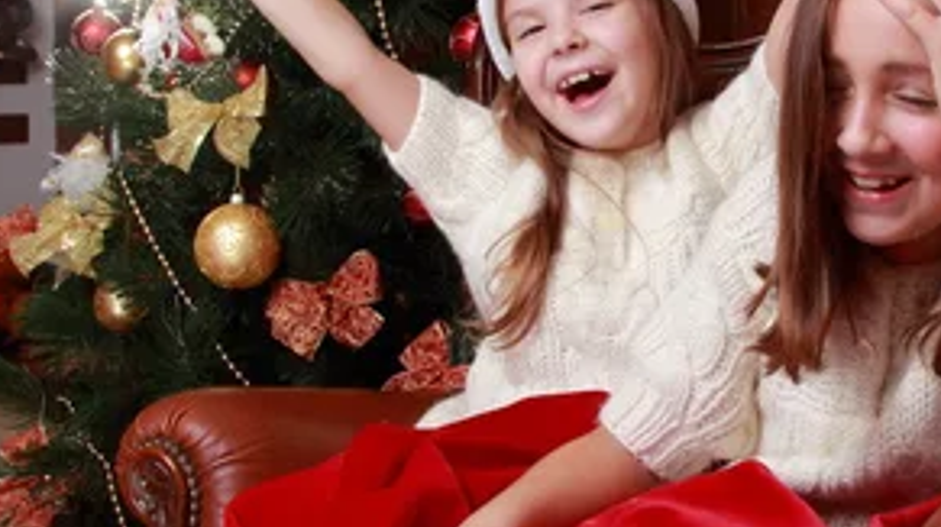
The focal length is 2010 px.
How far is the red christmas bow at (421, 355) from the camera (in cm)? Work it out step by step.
Endpoints: (383, 385), (463, 385)
Physical size ≈ 10.0 cm
Size in the image = 463 − 383 = 80 px
Distance = focal length × physical size / size in the image = 2010 × 10.0 / 80 = 251.2 cm
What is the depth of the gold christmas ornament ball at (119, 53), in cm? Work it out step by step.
Endpoints: (122, 28), (122, 85)
Physical size ≈ 7.8 cm
Size in the image = 85 − 28 = 57 px
Distance = focal length × physical size / size in the image = 2010 × 7.8 / 57 = 275.1 cm
